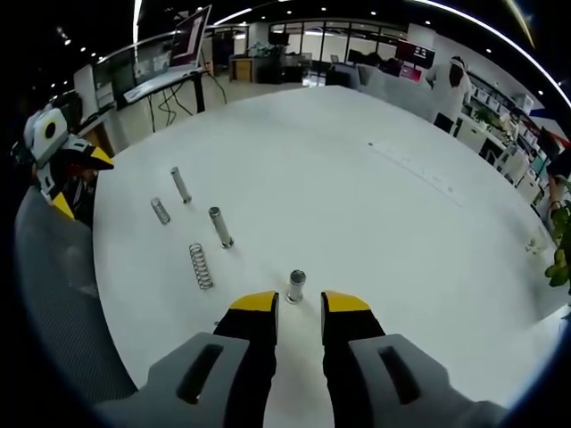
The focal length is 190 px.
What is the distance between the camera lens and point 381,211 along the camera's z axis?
0.26m

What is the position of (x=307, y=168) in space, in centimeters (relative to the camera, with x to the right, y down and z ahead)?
(2.5, -7.5, 32.2)

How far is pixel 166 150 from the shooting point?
0.36 m

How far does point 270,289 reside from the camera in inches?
7.09

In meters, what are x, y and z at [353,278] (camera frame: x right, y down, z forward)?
(0.067, 0.073, 0.191)

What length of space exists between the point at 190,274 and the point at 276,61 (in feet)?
16.75

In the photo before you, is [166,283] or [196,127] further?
[196,127]

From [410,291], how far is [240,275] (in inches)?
7.73

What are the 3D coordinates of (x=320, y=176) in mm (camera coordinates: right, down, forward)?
(46, -57, 306)

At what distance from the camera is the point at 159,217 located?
0.748 ft

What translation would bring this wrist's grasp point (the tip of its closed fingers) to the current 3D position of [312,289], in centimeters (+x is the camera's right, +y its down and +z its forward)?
(1.6, 1.8, 5.6)

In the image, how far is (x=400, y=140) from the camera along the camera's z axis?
454 millimetres

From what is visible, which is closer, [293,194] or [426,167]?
[293,194]

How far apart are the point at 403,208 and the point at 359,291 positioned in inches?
6.51

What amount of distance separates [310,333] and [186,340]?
4.90 inches

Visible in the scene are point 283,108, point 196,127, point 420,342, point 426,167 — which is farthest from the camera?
point 283,108

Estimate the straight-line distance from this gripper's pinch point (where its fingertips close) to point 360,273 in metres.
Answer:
0.10

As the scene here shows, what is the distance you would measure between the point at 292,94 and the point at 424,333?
829mm

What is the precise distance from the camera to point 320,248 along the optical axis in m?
0.22

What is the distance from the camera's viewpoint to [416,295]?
172 millimetres

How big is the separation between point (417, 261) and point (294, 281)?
0.576 feet

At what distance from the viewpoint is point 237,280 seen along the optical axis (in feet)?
0.60

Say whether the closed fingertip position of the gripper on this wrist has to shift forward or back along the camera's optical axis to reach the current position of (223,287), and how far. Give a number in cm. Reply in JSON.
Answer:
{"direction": "forward", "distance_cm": 5.1}

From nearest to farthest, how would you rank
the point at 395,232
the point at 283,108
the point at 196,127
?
the point at 395,232, the point at 196,127, the point at 283,108

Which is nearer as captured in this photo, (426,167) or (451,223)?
(451,223)

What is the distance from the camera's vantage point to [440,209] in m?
0.27

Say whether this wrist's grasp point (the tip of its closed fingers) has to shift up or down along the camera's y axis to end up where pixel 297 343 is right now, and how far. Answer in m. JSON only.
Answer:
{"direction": "down", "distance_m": 0.060}
